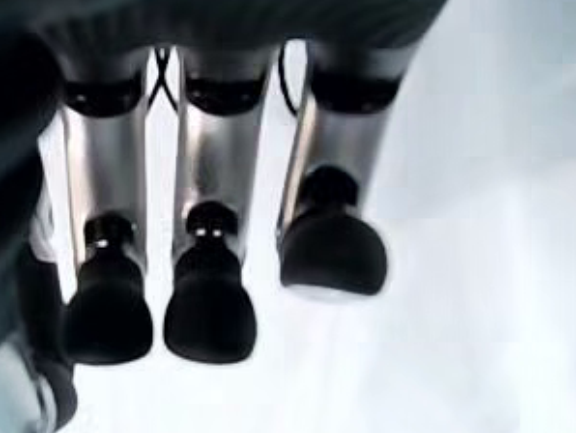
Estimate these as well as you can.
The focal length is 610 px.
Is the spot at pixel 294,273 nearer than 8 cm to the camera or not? No
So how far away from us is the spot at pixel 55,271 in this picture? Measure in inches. About 4.8 in from the camera.
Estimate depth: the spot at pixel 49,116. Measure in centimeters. The camera is 6.9 cm from the spot at pixel 49,116.
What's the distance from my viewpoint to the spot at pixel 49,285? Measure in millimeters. Around 117 mm.
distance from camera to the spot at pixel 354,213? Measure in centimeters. It's 13.1 cm away.
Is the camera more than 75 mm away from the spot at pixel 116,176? Yes
